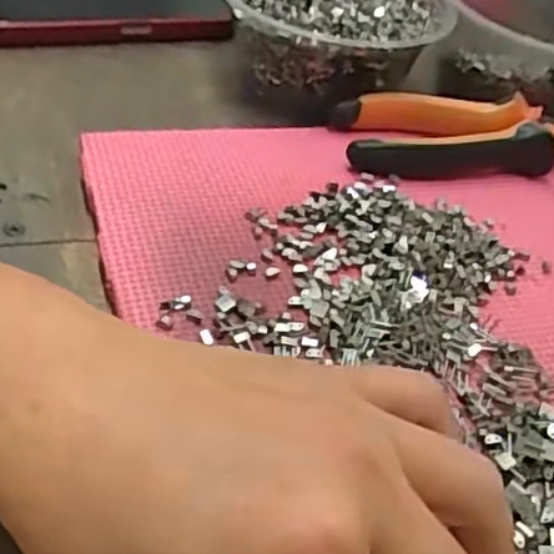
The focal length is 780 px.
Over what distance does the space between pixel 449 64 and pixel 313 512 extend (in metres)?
0.396

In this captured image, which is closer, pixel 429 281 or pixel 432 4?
pixel 429 281

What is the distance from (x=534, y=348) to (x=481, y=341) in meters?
0.026

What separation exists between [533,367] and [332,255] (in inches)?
3.76

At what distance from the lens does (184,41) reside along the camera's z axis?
504 mm

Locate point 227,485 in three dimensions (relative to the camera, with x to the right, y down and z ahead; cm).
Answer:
(-1.0, 4.2, 15.6)

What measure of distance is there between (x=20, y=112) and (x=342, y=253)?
0.191m

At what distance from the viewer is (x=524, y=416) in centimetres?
28.8

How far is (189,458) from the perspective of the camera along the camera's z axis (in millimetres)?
160

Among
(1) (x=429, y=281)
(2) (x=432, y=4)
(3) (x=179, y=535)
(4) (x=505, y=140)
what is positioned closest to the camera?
(3) (x=179, y=535)

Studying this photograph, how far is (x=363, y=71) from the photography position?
43.4 centimetres

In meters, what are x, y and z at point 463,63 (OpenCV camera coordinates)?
(0.112, -0.129, 0.479)

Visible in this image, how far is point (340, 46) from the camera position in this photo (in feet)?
1.345

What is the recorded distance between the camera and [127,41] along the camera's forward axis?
19.20 inches

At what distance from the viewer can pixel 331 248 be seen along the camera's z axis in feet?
1.126

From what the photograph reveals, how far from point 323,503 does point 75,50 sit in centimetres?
38.6

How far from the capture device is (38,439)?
0.163m

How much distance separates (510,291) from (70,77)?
27.3 cm

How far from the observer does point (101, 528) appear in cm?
15.4

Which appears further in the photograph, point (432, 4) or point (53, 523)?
point (432, 4)

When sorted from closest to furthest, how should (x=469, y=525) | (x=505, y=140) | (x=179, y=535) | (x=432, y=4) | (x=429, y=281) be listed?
(x=179, y=535), (x=469, y=525), (x=429, y=281), (x=505, y=140), (x=432, y=4)

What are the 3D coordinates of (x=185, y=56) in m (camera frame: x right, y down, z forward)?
(-0.056, -0.135, 0.491)
